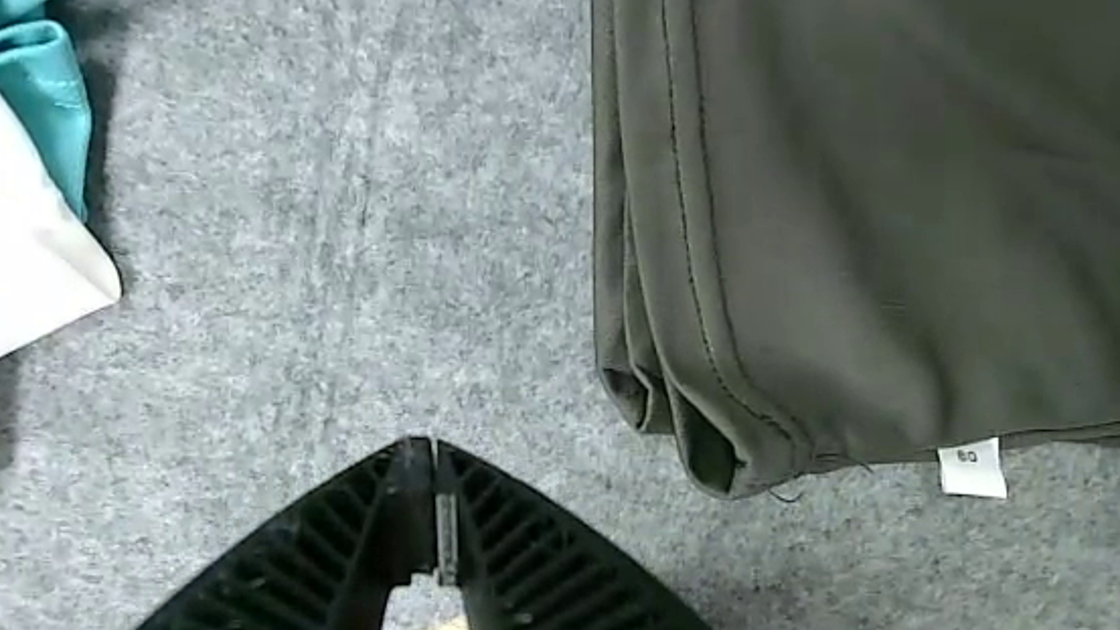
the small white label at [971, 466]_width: 1.4 cm
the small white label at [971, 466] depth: 23.0 cm
